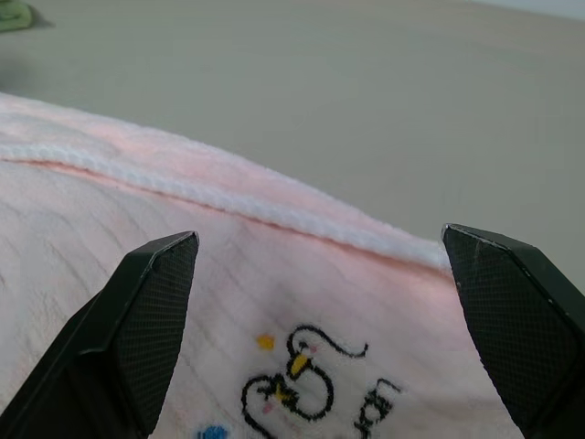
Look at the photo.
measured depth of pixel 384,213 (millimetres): 193
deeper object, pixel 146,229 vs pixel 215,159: pixel 215,159
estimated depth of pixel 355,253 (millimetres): 173
